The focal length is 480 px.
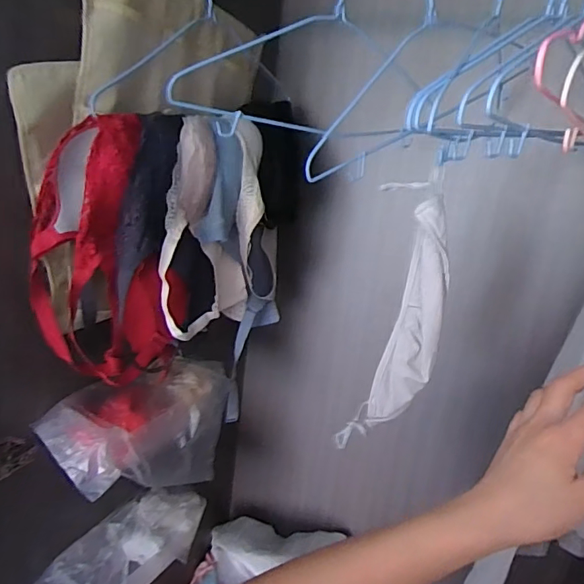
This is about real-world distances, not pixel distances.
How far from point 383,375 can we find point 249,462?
719 mm

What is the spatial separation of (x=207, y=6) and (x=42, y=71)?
0.856 ft

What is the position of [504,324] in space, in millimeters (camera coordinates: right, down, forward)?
(362, 56, 825)

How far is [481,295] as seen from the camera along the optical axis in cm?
82.5

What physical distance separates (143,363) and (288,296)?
0.389m

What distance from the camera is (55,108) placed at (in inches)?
20.48

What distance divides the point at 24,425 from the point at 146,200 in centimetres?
32.1

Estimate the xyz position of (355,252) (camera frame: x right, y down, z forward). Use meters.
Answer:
(0.120, -0.075, 0.914)

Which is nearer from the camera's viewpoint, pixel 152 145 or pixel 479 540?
pixel 479 540

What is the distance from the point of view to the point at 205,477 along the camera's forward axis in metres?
0.736

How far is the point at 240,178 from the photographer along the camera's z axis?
67.1cm

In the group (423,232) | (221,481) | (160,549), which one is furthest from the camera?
(221,481)

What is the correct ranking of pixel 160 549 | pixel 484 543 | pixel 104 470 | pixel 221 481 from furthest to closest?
pixel 221 481
pixel 160 549
pixel 104 470
pixel 484 543

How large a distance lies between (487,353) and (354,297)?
0.265 m

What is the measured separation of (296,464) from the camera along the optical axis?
1.067 metres

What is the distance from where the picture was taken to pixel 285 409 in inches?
42.15

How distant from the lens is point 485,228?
2.598 ft

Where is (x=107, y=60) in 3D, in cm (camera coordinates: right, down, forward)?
(-20.3, -25.5, 53.4)

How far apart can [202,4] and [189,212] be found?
0.281 m

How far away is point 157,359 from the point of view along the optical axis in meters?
0.663

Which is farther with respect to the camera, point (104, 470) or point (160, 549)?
point (160, 549)

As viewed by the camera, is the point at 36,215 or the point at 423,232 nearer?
the point at 423,232

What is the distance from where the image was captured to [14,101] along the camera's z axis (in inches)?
18.52
